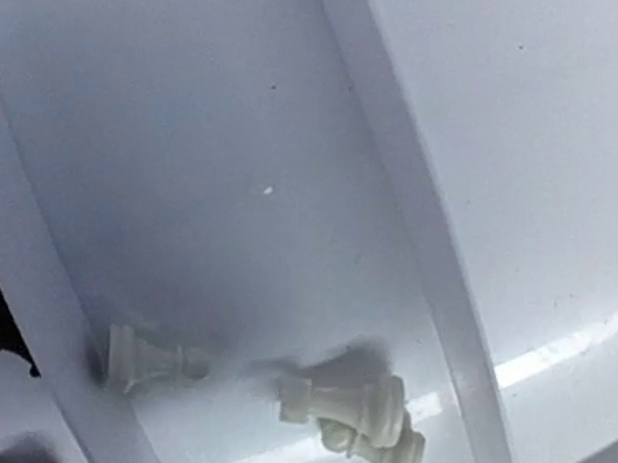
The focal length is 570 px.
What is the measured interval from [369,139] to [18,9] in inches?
3.48

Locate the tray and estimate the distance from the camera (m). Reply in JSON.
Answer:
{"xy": [608, 162], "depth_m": 0.135}

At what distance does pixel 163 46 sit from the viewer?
11.9 centimetres

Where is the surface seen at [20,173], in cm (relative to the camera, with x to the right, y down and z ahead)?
(-6.6, -1.3, 11.8)

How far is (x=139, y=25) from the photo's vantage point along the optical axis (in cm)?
11.8

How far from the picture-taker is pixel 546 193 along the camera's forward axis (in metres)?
0.135

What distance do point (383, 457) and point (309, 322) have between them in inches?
1.50

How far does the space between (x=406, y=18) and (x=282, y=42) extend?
3.0 centimetres

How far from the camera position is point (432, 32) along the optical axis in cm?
12.6

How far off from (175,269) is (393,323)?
5.3 centimetres

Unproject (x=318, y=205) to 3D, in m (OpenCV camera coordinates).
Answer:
(0.002, -0.006, 0.129)

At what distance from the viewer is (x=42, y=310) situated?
10.7cm

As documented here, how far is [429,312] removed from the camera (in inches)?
5.33

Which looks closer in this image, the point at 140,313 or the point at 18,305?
the point at 18,305

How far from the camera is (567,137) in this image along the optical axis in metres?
0.133

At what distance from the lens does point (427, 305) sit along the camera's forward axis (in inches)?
5.32
